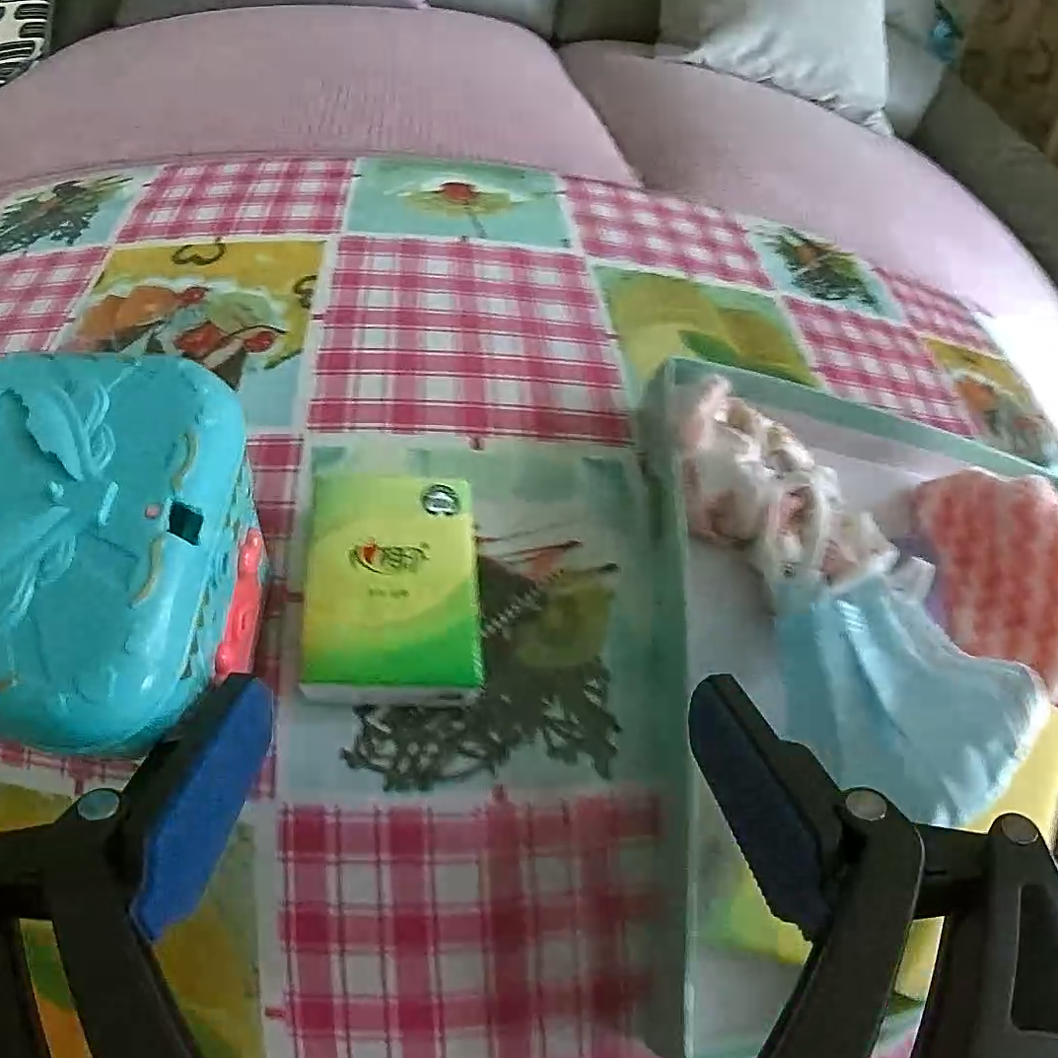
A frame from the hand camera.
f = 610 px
**Question:** To get the pink-white cloth at pixel <744, 471> onto the light blue cloth at pixel <903, 679>, is the required image direction down or up?
**Answer:** Down.

**Question:** Which side of the image would the pink-white cloth at pixel <744, 471> move toward on its way to the green tissue pack, the left or the right?
**Answer:** Left.

**Question:** Where is the light blue cloth at pixel <903, 679> relative to the pink-white cloth at pixel <744, 471> in the image, left or right?
**Answer:** Right.

**Question:** Answer right or left: where is the teal plastic box at pixel <52, 551> relative to the pink-white cloth at pixel <744, 471> in the photo?
**Answer:** Left.

**Question:** would the green tissue pack travel farther from the camera or closer to it on its way to the teal plastic box at pixel <52, 551>?
**Answer:** Closer.

**Question:** Is the green tissue pack slimmer than 0.03 m? Reply YES or NO.
**Answer:** NO.

**Question:** Which way does the light blue cloth at pixel <903, 679> need to move relative to the camera to reach the teal plastic box at pixel <52, 551>, farther or closer?
**Answer:** Closer.

**Question:** Judging by depth from the camera, is the teal plastic box at pixel <52, 551> closer or farther than the pink-white cloth at pixel <744, 471>?
**Answer:** Closer.

